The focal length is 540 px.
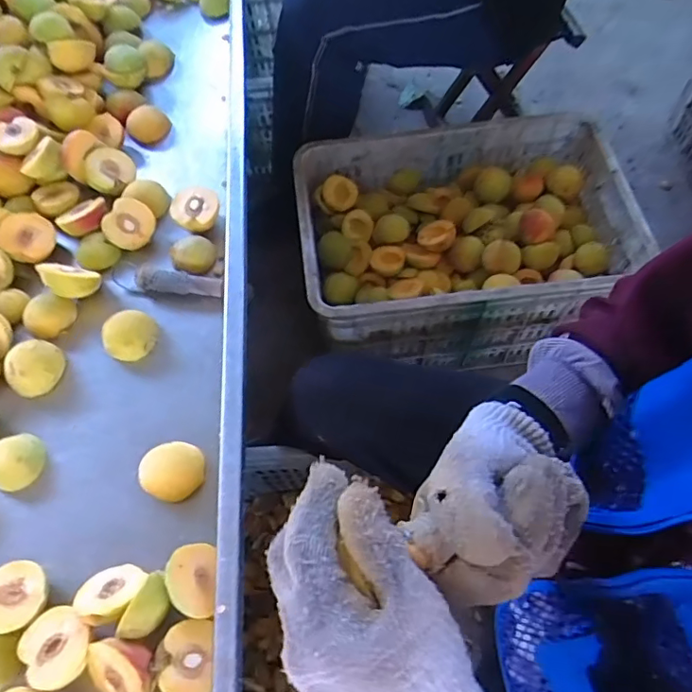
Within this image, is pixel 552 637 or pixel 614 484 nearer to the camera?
pixel 614 484

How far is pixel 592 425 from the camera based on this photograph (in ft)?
1.181

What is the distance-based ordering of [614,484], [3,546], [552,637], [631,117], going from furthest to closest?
[631,117]
[3,546]
[552,637]
[614,484]

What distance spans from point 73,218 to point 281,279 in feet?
1.401

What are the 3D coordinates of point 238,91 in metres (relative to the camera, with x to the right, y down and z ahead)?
(-0.156, -0.371, 0.786)

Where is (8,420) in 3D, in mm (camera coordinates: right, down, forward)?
(-393, 87, 630)

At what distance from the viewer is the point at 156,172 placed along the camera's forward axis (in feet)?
2.594

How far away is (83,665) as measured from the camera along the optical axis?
487 millimetres

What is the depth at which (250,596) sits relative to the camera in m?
0.818

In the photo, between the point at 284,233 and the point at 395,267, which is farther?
the point at 284,233

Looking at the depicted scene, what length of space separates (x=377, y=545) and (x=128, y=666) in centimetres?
34.7

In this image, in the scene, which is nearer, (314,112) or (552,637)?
(552,637)

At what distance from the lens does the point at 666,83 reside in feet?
4.226

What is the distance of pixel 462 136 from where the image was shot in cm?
94.4

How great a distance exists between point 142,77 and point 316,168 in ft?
1.015

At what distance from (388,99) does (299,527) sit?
4.519ft

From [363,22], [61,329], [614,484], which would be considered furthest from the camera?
[363,22]

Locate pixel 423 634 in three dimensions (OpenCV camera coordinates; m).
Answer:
(0.034, 0.127, 0.238)

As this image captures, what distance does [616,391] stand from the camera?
0.361m

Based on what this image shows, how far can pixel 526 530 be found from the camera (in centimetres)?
27.5

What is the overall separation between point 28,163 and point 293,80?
1.664 feet

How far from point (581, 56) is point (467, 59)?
1.702 feet

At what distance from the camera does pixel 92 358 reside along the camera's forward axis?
0.656 meters
